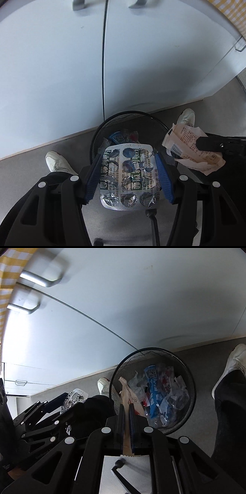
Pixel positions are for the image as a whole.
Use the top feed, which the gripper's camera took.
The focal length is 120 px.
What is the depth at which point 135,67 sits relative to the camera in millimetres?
228

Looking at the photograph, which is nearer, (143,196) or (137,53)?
(143,196)

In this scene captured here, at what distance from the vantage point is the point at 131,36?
0.481 ft

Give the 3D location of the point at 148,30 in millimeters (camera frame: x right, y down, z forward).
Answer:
(37, -148, 139)

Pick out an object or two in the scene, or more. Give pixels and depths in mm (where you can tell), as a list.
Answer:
- black mesh trash bin (108, 123)
- silver blister pack (129, 176): 104 mm
- wrapper (188, 144): 149 mm

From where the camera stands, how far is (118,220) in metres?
0.425

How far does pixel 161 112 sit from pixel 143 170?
0.568 metres

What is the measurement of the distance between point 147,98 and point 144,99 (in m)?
0.011

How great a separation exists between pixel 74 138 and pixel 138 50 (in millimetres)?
473

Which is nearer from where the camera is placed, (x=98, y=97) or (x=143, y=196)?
(x=143, y=196)

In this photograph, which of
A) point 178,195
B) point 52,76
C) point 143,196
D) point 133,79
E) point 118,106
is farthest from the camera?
point 118,106

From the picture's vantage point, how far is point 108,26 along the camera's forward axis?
11.8 cm

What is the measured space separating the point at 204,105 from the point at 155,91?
608 millimetres

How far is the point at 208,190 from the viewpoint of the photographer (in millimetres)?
58

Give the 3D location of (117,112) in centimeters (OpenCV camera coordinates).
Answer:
(-2.1, -4.0, 43.2)

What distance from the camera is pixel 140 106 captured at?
46.1 centimetres

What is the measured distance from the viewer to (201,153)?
0.424 feet

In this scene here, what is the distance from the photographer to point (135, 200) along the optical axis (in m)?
0.090
